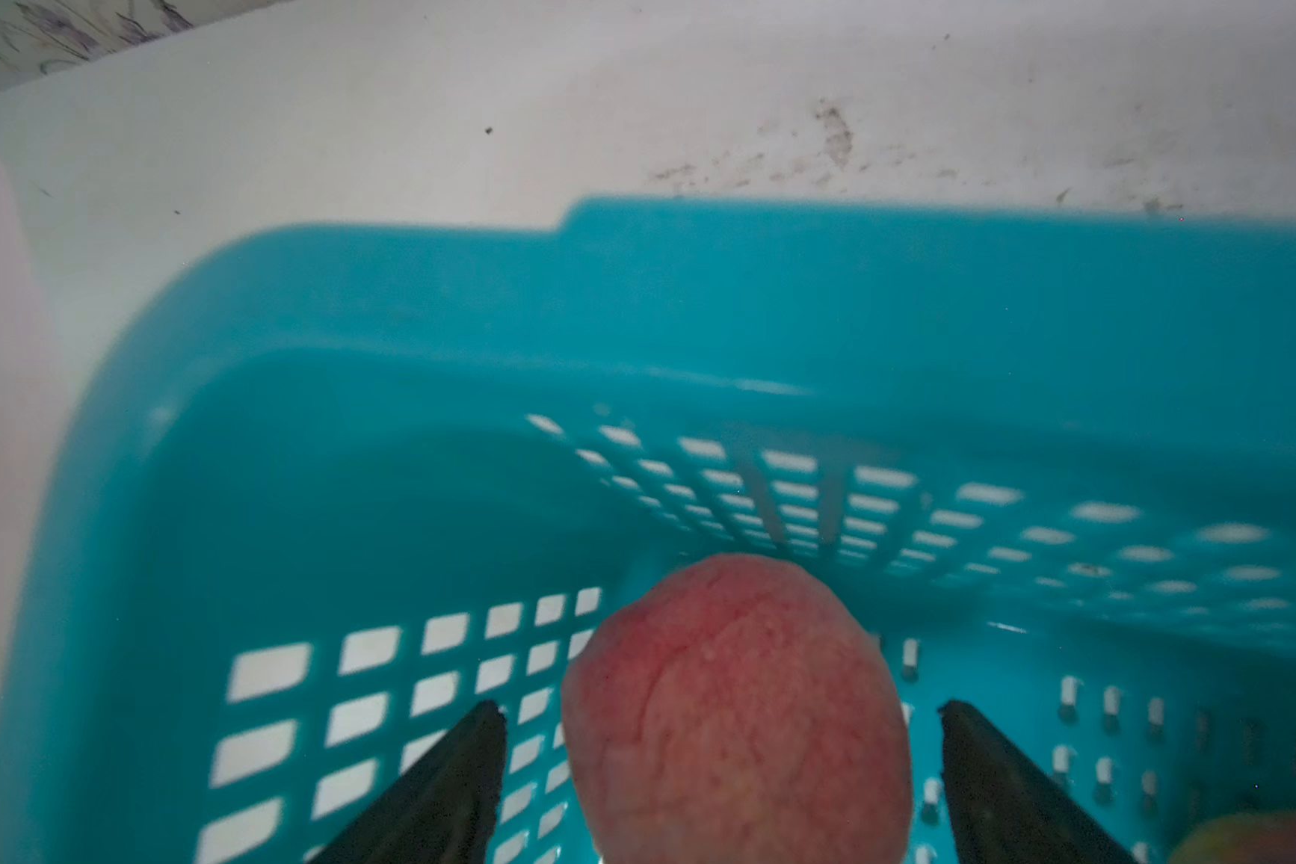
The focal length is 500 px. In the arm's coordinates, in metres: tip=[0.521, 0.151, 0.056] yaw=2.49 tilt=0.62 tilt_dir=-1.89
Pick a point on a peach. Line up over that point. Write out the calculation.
Peach: at (737, 738)
Going straight down, the gripper lands at: (717, 732)
Error right in the picture ≈ 0.007 m
Error up in the picture ≈ 0.007 m
Picture right, in the arm's axes = (cos(yaw), sin(yaw)) = (cos(2.49), sin(2.49)) = (-0.795, 0.606)
Picture up, in the arm's axes = (-sin(yaw), cos(yaw)) = (-0.606, -0.795)
Move = error right × picture right + error up × picture up = 0.007 × (-0.795, 0.606) + 0.007 × (-0.606, -0.795) = (-0.010, -0.001) m
Goal = tip + move = (0.521, 0.151) + (-0.010, -0.001) = (0.511, 0.150) m
Length of the move = √((-0.010)² + (-0.001)²) = 0.010 m
Already lined up (within 0.02 m)? 0.010 < 0.02, so yes
